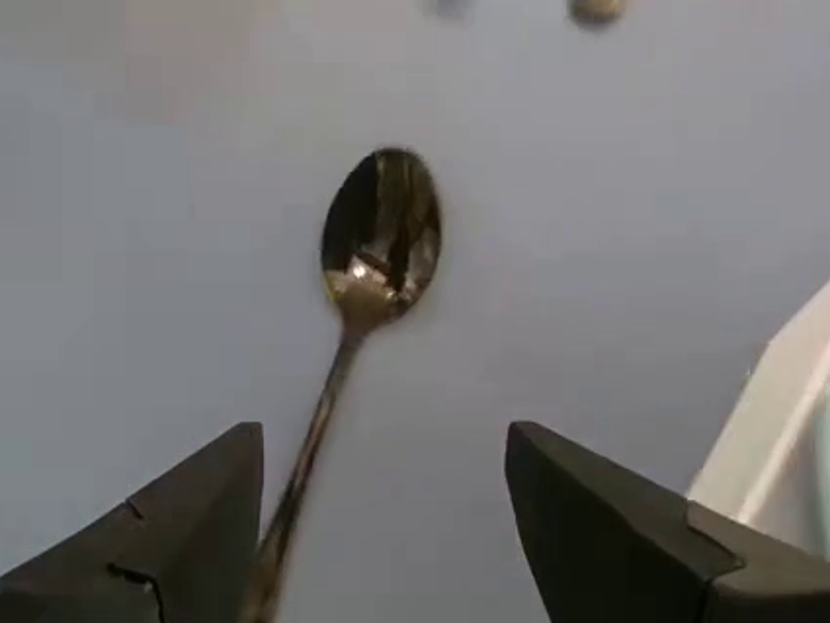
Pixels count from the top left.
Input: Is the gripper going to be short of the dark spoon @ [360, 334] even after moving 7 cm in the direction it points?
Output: Yep.
